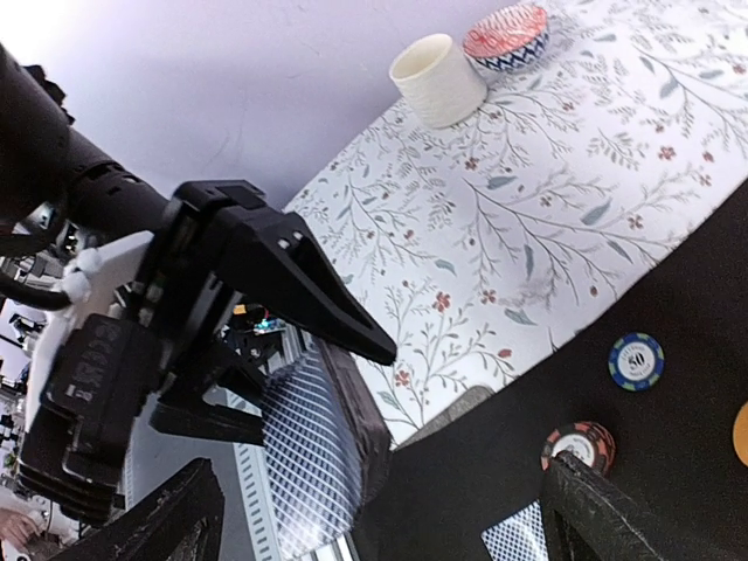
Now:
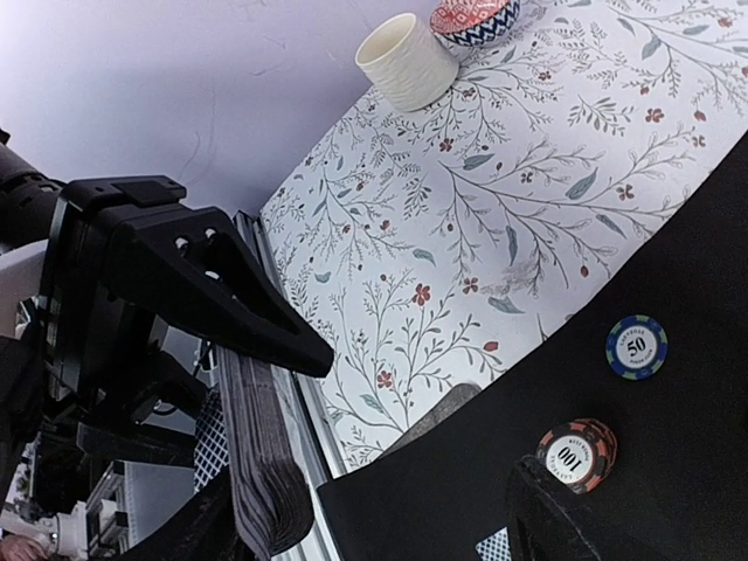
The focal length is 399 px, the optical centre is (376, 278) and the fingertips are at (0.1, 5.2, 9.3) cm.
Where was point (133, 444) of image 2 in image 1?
[207, 422]
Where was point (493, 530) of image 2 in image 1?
[498, 520]
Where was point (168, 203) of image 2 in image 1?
[261, 207]
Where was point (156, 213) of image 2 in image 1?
[259, 215]
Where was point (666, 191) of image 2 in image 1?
[672, 224]
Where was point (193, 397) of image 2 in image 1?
[253, 383]
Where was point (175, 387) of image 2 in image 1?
[236, 373]
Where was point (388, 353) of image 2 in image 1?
[407, 354]
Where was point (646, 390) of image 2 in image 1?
[643, 400]
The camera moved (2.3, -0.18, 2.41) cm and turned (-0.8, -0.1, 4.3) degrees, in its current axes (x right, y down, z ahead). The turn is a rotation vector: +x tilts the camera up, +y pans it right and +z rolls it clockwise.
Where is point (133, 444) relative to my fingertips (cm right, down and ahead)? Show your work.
Same point in image 1: (207, 422)
Lens distortion: too large to triangulate
Depth ≈ 12.0 cm
Right of the camera ≈ -9.0 cm
Down from the camera ≈ 6.2 cm
From the fingertips = (right, down, depth) − fingertips = (-9.0, 6.2, 12.0) − (0.1, 5.2, 9.3) = (-9.1, 1.0, 2.7) cm
Would closing now pinch that exact spot? no
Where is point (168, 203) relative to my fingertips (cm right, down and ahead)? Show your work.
Same point in image 1: (261, 207)
Lens distortion: too large to triangulate
Depth ≈ 13.4 cm
Right of the camera ≈ -7.8 cm
Down from the camera ≈ -2.8 cm
From the fingertips = (right, down, depth) − fingertips = (-7.8, -2.8, 13.4) − (0.1, 5.2, 9.3) = (-7.9, -8.0, 4.1) cm
Would closing now pinch that exact spot? no
